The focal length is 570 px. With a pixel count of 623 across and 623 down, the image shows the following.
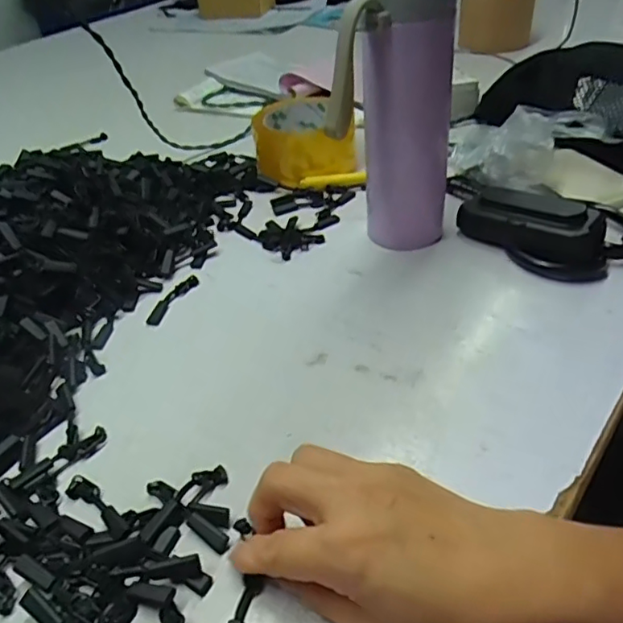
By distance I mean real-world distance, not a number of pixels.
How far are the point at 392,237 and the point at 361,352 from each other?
13.4 centimetres

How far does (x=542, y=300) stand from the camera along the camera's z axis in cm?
41.2

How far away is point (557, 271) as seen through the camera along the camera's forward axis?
0.422 meters

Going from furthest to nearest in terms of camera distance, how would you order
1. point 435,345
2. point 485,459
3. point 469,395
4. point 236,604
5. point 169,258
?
point 169,258
point 435,345
point 469,395
point 485,459
point 236,604

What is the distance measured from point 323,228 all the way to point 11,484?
0.308 meters

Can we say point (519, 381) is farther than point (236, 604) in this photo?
Yes

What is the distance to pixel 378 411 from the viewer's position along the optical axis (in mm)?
347

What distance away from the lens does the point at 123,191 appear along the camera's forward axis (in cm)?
49.4

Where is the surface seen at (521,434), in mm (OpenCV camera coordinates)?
(120, 70, 327)

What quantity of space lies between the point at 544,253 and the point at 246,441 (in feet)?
0.844

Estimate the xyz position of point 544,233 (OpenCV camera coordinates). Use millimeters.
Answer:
(172, -58, 425)

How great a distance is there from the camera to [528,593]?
0.214 metres

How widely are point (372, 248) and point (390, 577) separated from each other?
310 mm

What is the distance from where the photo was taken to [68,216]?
0.463 m

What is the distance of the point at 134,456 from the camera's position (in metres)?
0.335

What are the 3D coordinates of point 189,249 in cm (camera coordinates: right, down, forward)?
(-10.5, -5.4, 49.3)

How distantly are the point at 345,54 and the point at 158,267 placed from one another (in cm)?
22.3

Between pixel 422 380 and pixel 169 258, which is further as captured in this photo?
pixel 169 258

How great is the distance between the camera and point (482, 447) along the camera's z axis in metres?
0.321

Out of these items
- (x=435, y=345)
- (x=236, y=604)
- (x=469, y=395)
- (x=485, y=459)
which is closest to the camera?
(x=236, y=604)

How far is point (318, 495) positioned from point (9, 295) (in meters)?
0.296

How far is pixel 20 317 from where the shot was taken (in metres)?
0.418
